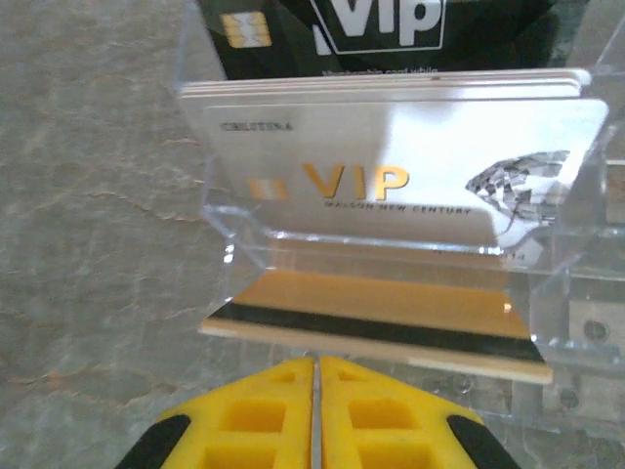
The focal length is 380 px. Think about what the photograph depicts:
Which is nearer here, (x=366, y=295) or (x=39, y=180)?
(x=366, y=295)

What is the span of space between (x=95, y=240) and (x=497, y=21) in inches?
8.20

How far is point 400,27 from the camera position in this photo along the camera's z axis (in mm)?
86

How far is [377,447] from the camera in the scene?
0.058m

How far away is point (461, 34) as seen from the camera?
0.085 meters

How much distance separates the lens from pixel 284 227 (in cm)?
11.7

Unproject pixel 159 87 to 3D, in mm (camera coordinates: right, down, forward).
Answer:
(-91, -83, 220)

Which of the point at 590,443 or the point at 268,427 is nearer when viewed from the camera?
the point at 268,427

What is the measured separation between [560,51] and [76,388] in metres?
0.234

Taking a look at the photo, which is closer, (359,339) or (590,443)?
(359,339)

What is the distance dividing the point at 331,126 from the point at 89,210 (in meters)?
0.181

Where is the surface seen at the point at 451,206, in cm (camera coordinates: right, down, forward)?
(3.4, -0.6, 9.7)

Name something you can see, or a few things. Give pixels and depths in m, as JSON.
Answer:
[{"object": "silver card", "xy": [391, 171], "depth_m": 0.093}, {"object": "gold card", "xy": [376, 308], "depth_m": 0.115}]

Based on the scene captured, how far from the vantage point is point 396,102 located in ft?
0.260

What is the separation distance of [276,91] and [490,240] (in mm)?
68

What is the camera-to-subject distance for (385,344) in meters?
0.094

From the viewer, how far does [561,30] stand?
0.080 meters

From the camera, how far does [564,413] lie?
0.452 ft
